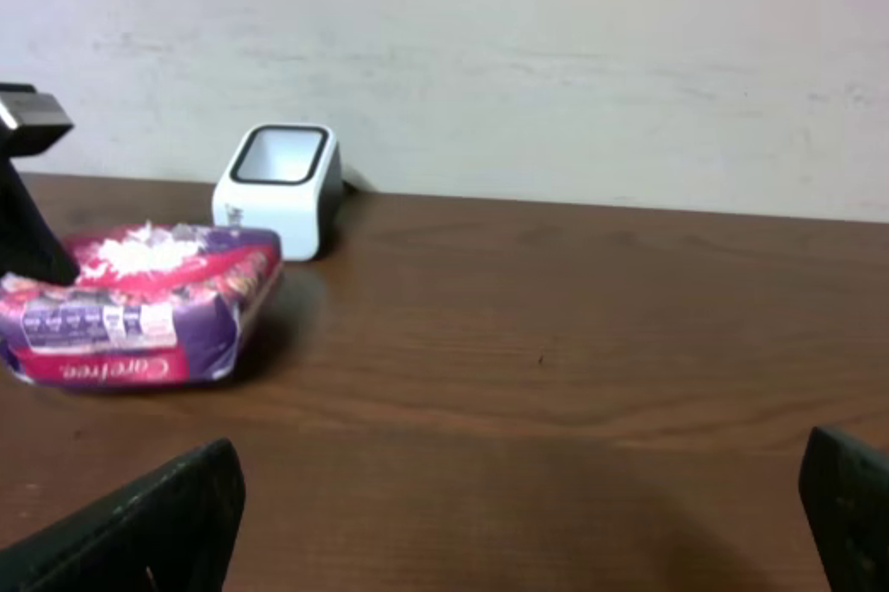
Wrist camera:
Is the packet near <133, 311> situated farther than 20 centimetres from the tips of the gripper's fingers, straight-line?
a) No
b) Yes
b
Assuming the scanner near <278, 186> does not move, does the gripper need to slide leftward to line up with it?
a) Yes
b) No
a
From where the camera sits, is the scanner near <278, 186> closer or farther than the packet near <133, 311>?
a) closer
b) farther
b
